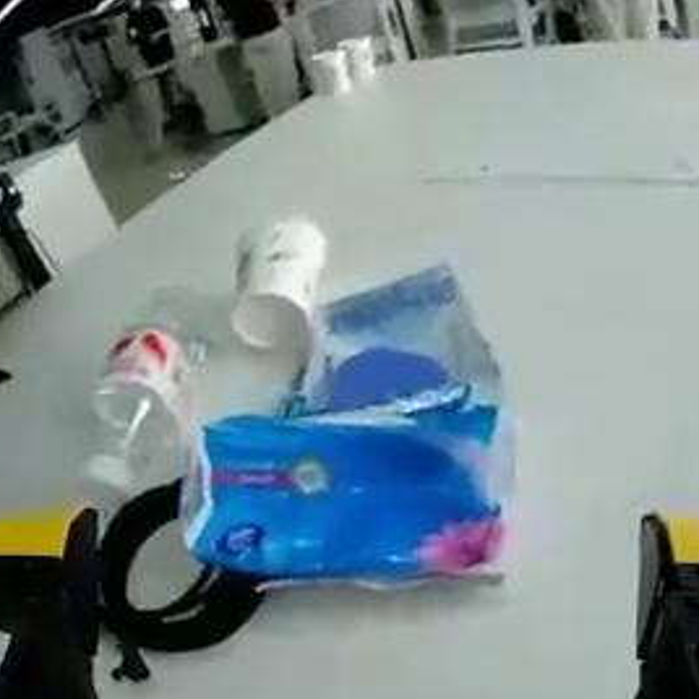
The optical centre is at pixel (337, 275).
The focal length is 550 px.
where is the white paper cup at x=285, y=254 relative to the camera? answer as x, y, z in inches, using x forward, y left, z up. (15.1, 2.0, 0.7)
